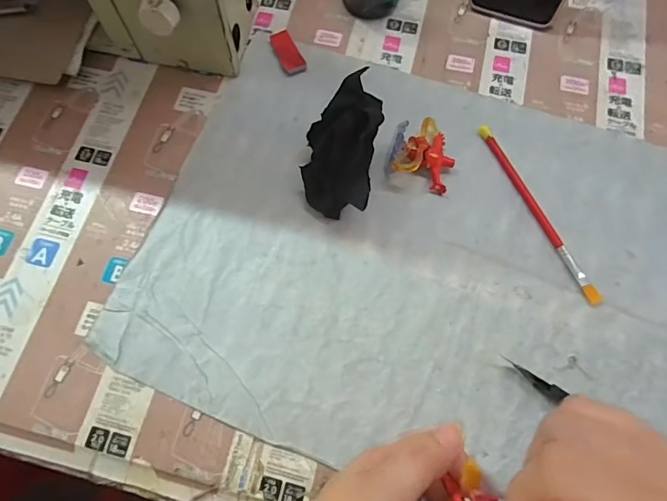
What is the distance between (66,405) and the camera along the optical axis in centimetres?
27.9

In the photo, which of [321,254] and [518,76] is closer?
[321,254]

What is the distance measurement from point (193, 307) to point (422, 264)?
0.166 meters

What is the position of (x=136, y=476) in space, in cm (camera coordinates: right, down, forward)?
(-12.4, 14.1, 26.9)

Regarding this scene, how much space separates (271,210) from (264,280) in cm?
5.5

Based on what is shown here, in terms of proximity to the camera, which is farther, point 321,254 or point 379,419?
point 321,254

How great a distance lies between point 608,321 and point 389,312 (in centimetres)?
14.9

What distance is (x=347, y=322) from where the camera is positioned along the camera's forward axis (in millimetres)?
299

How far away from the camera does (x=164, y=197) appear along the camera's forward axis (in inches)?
13.03

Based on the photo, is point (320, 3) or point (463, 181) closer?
point (463, 181)

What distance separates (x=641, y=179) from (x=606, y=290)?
98 millimetres

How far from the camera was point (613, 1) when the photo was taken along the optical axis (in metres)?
0.398

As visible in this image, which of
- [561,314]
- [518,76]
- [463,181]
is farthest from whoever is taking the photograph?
[518,76]

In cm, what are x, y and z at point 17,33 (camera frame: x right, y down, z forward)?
(-27.1, -18.6, 36.6)

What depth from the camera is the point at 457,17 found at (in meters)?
0.393

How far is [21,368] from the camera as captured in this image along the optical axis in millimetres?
287

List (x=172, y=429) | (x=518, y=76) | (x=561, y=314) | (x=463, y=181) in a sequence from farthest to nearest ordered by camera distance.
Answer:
(x=518, y=76), (x=463, y=181), (x=561, y=314), (x=172, y=429)

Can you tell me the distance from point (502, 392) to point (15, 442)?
12.47 inches

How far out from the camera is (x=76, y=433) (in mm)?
275

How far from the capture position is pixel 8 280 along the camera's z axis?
0.307 metres

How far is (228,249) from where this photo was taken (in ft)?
1.039

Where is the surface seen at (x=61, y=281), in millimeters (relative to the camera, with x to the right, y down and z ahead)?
(-195, 22, 307)

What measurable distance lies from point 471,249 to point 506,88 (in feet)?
0.495
